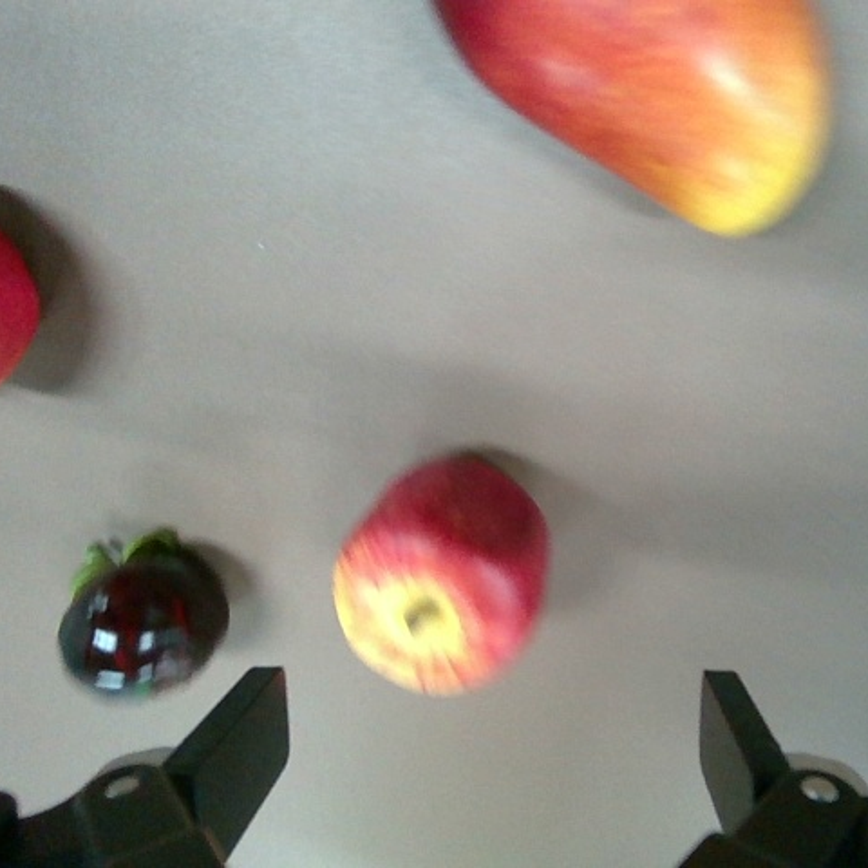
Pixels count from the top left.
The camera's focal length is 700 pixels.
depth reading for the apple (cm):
21
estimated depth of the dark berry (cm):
27
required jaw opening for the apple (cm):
6
